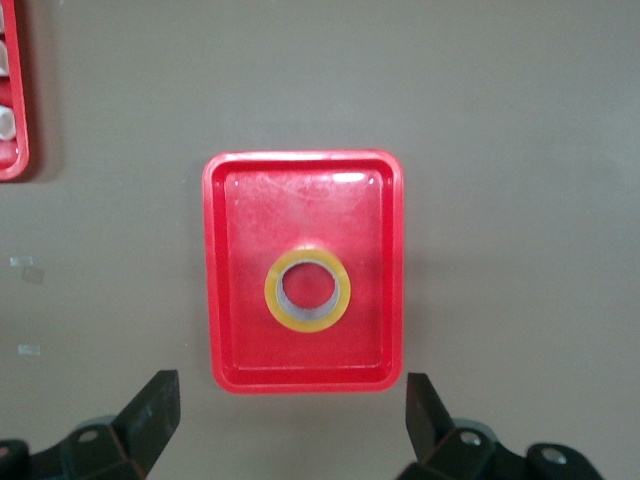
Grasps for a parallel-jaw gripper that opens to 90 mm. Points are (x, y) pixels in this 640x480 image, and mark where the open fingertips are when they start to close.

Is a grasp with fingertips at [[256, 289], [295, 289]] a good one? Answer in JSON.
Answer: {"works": true}

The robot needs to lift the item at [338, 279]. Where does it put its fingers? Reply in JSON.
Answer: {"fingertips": [[260, 279], [291, 283]]}

